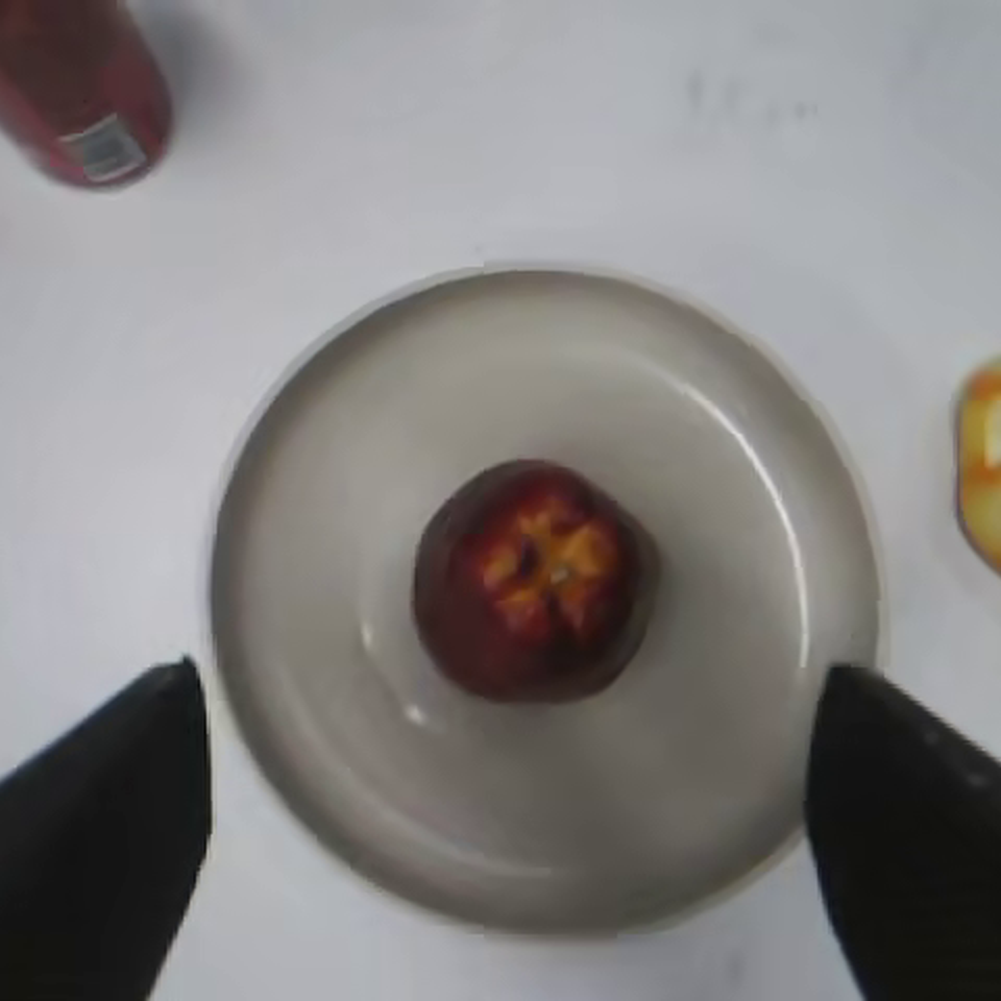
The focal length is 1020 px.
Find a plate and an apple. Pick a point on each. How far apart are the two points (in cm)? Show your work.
Plate: pixel (735, 522), depth: about 34.0 cm
Apple: pixel (534, 580), depth: about 27.0 cm
Difference in the image plane: about 7.1 cm
Depth difference = 34.0 - 27.0 = 7.0 cm
Distance = sqrt(difference in the image plane^2 + depth difference^2) = sqrt(7.1^2 + 7.0^2) = 10.0 cm
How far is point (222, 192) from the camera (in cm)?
37.5
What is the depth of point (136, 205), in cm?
37.3
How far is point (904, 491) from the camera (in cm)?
36.3
